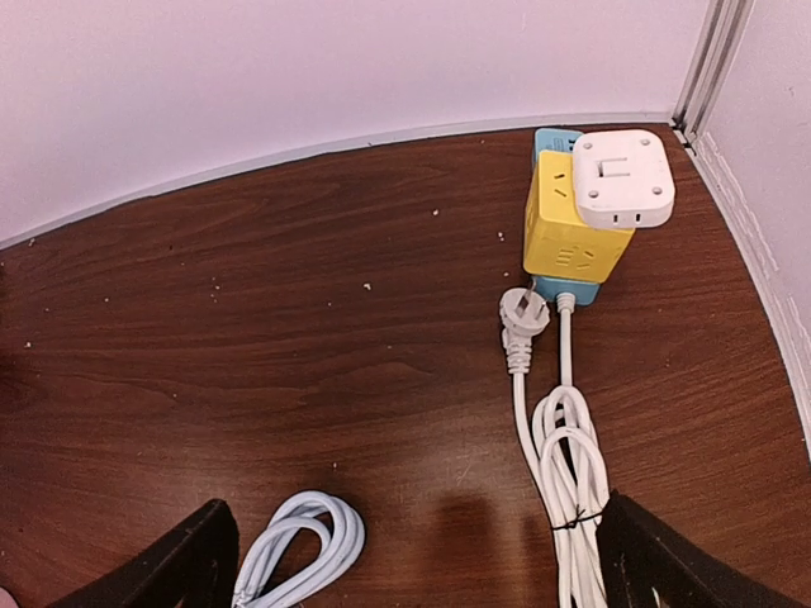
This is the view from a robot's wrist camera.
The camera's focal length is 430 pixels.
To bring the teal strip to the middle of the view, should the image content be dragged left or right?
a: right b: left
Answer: b
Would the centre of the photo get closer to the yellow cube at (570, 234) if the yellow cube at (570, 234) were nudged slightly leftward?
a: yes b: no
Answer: a
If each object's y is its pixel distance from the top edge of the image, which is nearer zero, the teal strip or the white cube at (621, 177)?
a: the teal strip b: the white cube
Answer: b
